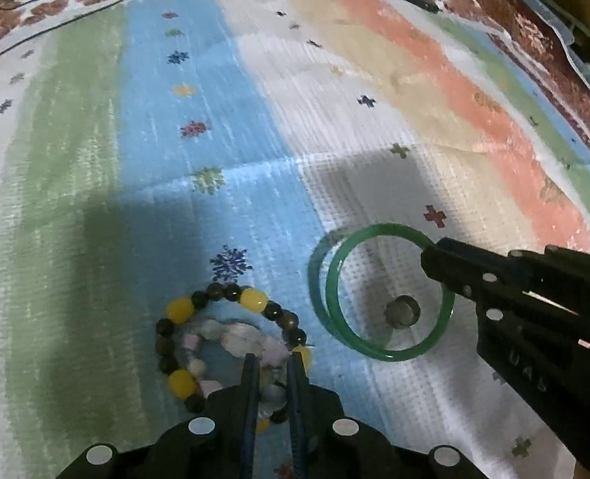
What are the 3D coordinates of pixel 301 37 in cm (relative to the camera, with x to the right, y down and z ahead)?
(1.2, -22.8, 32.1)

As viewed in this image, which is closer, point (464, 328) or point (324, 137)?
point (464, 328)

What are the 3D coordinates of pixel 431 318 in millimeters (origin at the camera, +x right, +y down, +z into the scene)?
(81, 45, 180)

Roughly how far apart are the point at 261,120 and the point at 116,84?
5.63 inches

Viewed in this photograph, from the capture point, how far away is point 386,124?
255 mm

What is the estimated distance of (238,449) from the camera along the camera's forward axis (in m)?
0.07

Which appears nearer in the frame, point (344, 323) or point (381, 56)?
point (344, 323)

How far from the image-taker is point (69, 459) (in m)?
0.10

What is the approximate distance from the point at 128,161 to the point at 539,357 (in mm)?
244

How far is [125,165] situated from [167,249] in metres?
0.07

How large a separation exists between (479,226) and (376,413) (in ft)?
0.52

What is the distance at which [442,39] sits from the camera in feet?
1.39

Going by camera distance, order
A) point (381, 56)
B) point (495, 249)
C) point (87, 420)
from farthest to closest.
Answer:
point (381, 56)
point (495, 249)
point (87, 420)

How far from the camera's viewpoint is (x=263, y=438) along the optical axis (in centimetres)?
13.5

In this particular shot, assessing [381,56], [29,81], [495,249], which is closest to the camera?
[495,249]

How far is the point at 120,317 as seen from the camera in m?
0.15

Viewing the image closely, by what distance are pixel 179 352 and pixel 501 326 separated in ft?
0.47

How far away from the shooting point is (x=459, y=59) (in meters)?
0.39

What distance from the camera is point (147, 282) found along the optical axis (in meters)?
0.16

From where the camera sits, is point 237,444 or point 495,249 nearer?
point 237,444

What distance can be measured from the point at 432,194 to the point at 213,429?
0.21 m

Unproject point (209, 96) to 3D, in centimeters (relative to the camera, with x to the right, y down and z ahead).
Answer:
(-6.6, -11.8, 24.4)

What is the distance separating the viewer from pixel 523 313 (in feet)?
0.34
